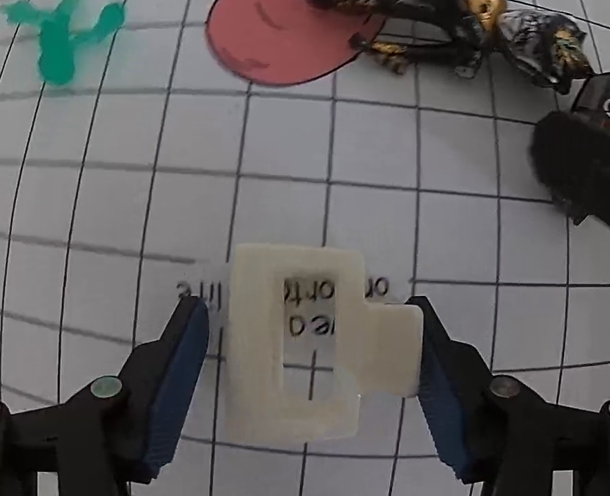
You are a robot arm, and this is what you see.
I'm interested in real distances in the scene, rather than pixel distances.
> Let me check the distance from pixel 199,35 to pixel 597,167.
5.4 in
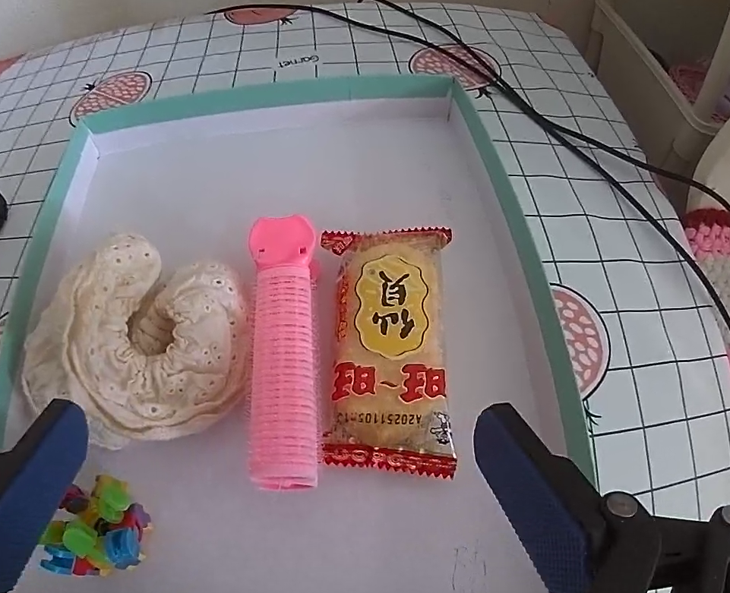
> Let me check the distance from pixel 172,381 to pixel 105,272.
1.8 in
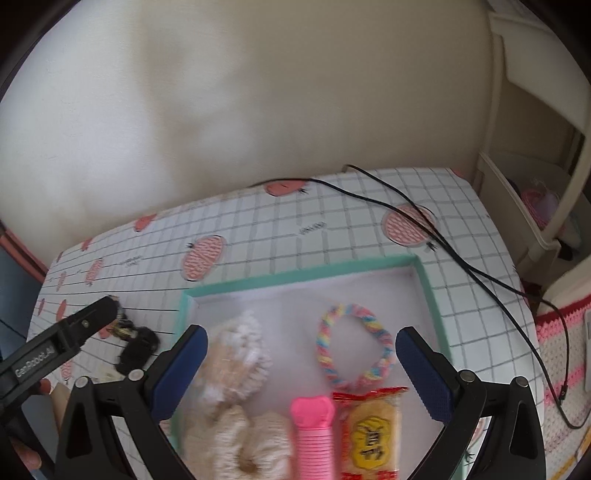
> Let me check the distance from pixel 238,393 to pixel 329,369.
3.0 in
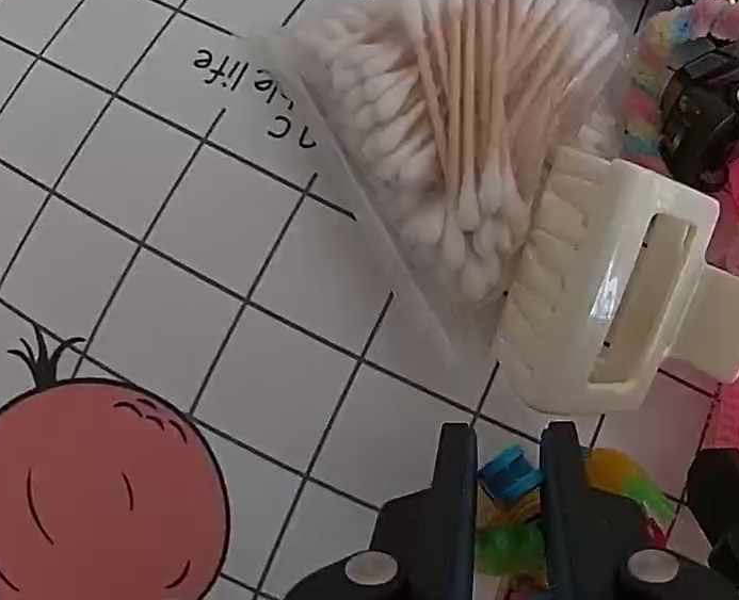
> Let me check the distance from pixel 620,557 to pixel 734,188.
4.0 in
